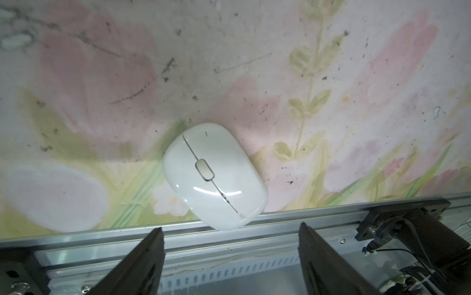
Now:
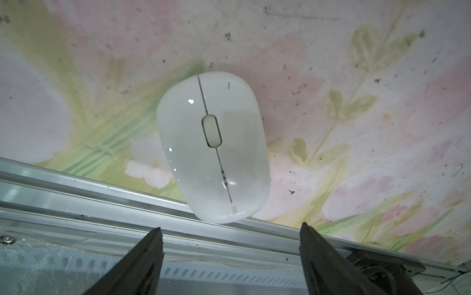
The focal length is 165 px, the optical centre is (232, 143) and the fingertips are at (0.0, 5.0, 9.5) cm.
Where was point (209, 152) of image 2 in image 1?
[207, 184]
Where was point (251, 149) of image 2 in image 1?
[238, 170]
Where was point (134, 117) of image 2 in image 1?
[148, 174]
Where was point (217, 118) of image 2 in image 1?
[205, 160]
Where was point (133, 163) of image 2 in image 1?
[157, 205]
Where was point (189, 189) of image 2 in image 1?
[202, 213]
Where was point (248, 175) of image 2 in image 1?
[243, 188]
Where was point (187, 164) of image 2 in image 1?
[195, 197]
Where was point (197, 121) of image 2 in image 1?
[192, 166]
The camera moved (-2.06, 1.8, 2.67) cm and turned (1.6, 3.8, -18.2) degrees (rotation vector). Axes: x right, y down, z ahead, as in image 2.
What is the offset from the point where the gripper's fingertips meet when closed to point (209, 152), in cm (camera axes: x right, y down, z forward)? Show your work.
Match in image 1: (207, 184)
Lens distortion: small, but non-square pixels can throw off triangulation
Depth by eye: about 8.8 cm
Right of the camera = (x - centre x) * depth / focal length = (209 - 232) * 8.8 / 165 = -1.2 cm
Down from the camera = (y - centre y) * depth / focal length = (152 - 143) * 8.8 / 165 = 0.5 cm
From the fingertips = (right, down, depth) - fingertips = (-1.2, 0.5, 8.8) - (0.0, 5.0, 9.5) = (-1.2, -4.5, -0.7) cm
If I closed now, would that point be between the fingertips? no
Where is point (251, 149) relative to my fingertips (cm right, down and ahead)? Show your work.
Match in image 1: (238, 170)
Lens distortion: small
Without the rotation = (238, 170) rotated by (-1.6, -3.8, 18.2) degrees = (218, 174)
Parallax in x = 218 - 251 = -33 px
Pixels from centre = 218 - 232 = -14 px
Depth = (focal length * move right - pixels from centre * move ahead) / parallax = (165 * (-2.06) - (-14) * 2.67) / (-33) = (-339.9 - (-37.38)) / (-33) = -302.52 / (-33) = 9.2 cm
Right of the camera = (x - centre x) * depth / focal length = (251 - 232) * 9.2 / 165 = 1.1 cm
Down from the camera = (y - centre y) * depth / focal length = (149 - 143) * 9.2 / 165 = 0.3 cm
From the fingertips = (right, down, depth) - fingertips = (1.1, 0.3, 9.2) - (0.0, 5.0, 9.5) = (1.1, -4.7, -0.3) cm
If I closed now, would that point be between the fingertips? no
